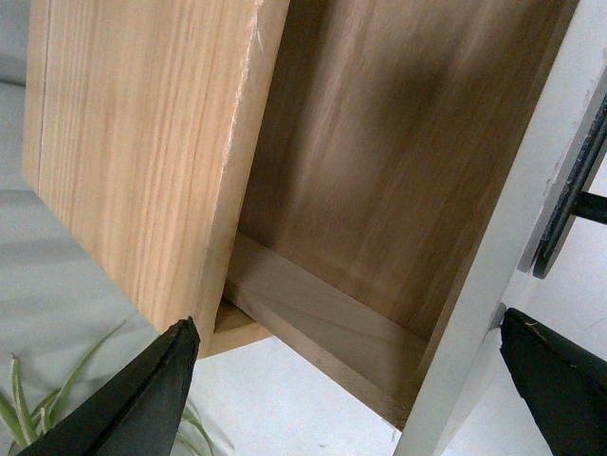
The distance between the lens and pixel (478, 319) is 8.4 cm.
In the comparison between pixel (99, 29) and pixel (454, 36), the closer to the camera is pixel (454, 36).
The straight-line distance between pixel (259, 328) and pixel (126, 159) is 9.9 cm.
